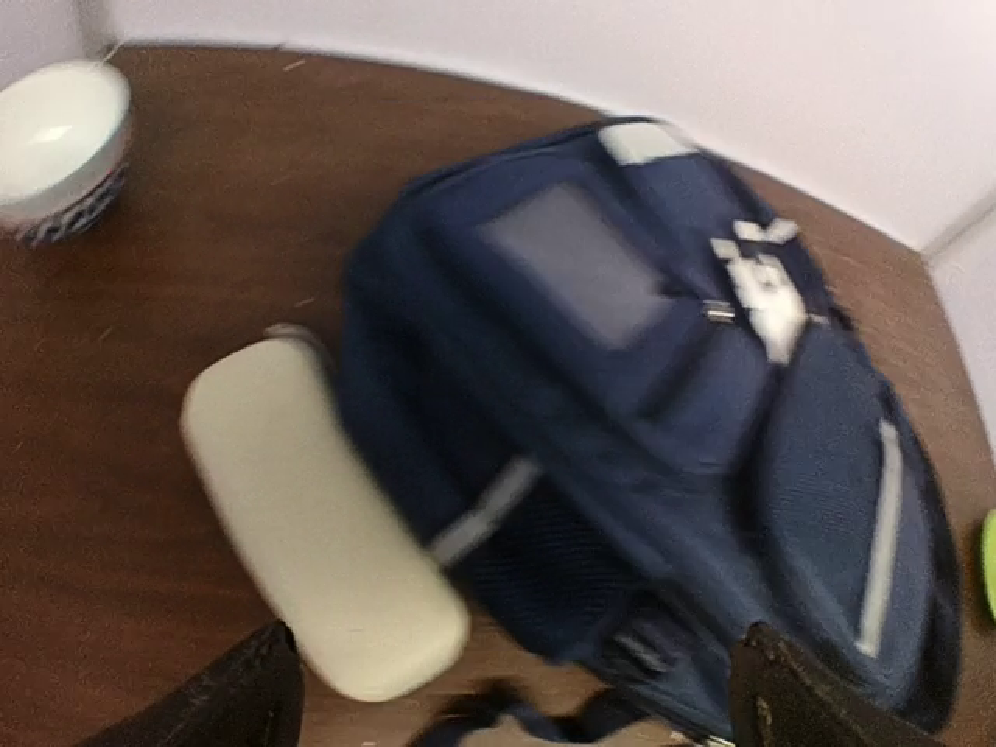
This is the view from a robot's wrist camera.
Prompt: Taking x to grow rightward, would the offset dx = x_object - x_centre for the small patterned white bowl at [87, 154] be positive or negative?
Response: Negative.

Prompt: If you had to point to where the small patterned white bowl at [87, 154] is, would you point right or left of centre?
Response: Left.

